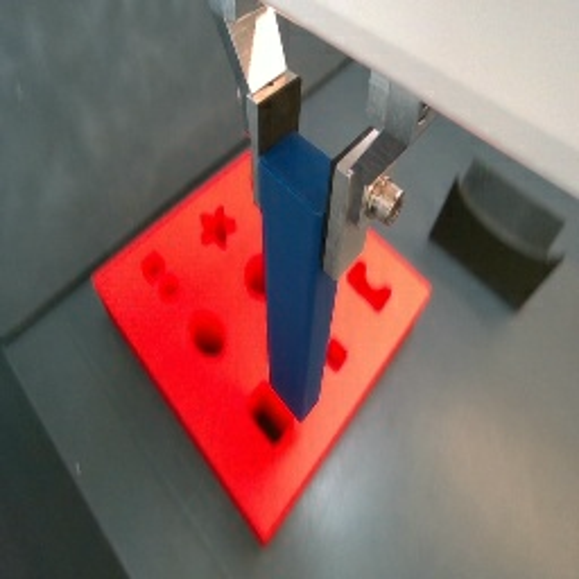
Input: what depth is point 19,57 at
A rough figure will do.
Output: 33 cm
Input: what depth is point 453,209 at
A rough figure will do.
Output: 40 cm
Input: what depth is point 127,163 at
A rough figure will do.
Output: 40 cm
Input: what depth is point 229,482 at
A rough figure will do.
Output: 26 cm
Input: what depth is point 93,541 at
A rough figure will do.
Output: 27 cm
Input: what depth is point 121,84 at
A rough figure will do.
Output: 38 cm
